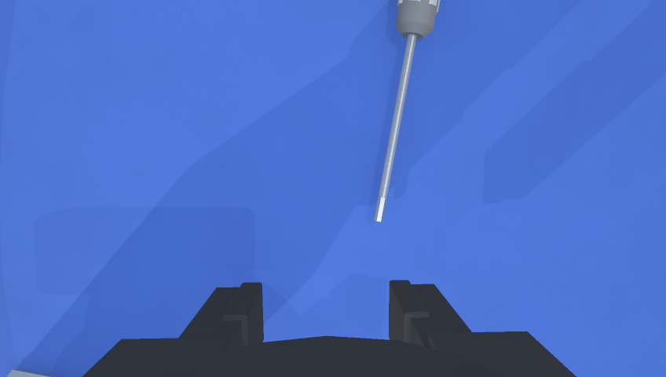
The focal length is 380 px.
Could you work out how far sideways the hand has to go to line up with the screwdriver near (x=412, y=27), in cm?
3.2cm to the right.
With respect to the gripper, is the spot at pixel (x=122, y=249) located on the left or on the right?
Left.
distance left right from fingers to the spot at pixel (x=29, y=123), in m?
0.120m to the left.
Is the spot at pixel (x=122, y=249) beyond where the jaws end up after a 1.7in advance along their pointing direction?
No.
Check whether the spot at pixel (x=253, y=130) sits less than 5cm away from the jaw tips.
No.
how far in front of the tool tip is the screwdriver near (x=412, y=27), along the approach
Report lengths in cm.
2.0cm.
